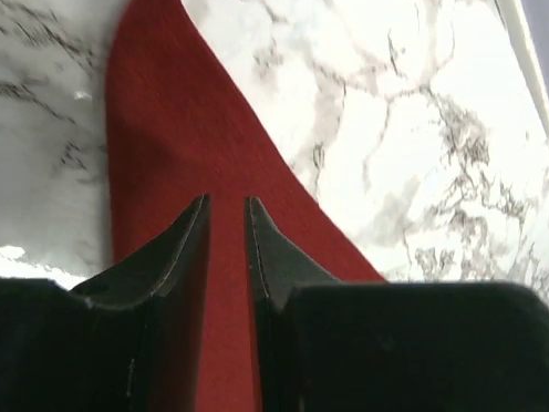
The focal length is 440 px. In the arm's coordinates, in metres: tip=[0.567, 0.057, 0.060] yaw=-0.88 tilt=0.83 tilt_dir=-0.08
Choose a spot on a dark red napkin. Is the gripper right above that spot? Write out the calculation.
Dark red napkin: pixel (187, 137)
Going straight down, the gripper lands at: (177, 177)
Gap right in the image ≈ 0.005 m
Gap up in the image ≈ 0.015 m
Image right, in the arm's axes = (cos(yaw), sin(yaw)) = (cos(-0.88), sin(-0.88)) = (0.637, -0.771)
Image up, in the arm's axes = (-sin(yaw), cos(yaw)) = (0.771, 0.637)
Move = gap right × image right + gap up × image up = 0.005 × (0.637, -0.771) + 0.015 × (0.771, 0.637) = (0.015, 0.006) m
Goal = tip + move = (0.567, 0.057) + (0.015, 0.006) = (0.582, 0.063) m
Distance to move = √(0.015² + 0.006²) = 0.016 m
Lined up (within 0.02 m)? 0.016 < 0.02, so yes
